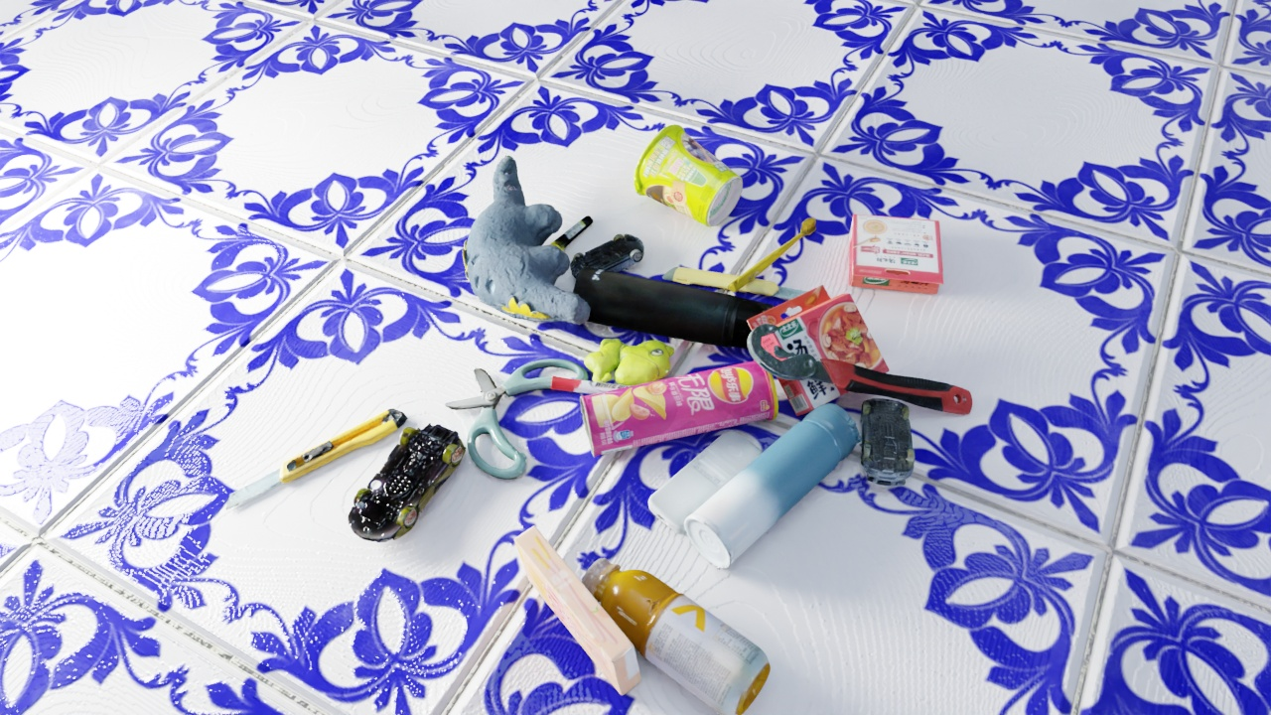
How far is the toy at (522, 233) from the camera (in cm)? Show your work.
Edges: (507, 155), (558, 321)
Real size across the line of sight ≈ 22.2 cm
Size in the image = √((558 - 507)² + (321 - 155)²) = 174 px
Focal length ≈ 910 px
Distance from the camera = focal length × real size / size in the image = 910 × 22.2 / 174 = 116.1 cm
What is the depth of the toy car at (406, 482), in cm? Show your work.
Edges: (446, 428), (363, 538)
Real size across the line of sight ≈ 14.8 cm
Size in the image = √((446 - 363)² + (538 - 428)²) = 138 px
Distance from the camera = focal length × real size / size in the image = 910 × 14.8 / 138 = 97.6 cm
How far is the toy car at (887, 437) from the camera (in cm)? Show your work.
Edges: (886, 398), (888, 486)
Real size across the line of sight ≈ 9.5 cm
Size in the image = √((888 - 886)² + (486 - 398)²) = 88 px
Distance from the camera = focal length × real size / size in the image = 910 × 9.5 / 88 = 98.2 cm
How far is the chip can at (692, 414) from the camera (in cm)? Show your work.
Edges: (586, 428), (779, 386)
Real size across the line of sight ≈ 22.0 cm
Size in the image = √((779 - 586)² + (428 - 386)²) = 198 px
Distance from the camera = focal length × real size / size in the image = 910 × 22.0 / 198 = 101.1 cm
